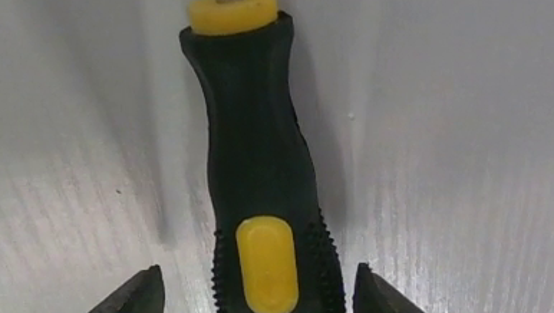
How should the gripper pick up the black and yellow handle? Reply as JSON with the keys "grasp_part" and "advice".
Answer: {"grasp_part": "textured sides of the handle", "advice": "Close on both sides and hold firmly so it does not twist"}
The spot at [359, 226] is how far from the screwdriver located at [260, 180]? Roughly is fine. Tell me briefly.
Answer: distance from the screwdriver located at [260, 180] to the spot at [359, 226] is roughly 42 mm
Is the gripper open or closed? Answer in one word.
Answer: Open
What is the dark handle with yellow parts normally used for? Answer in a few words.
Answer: Holding a hand tool
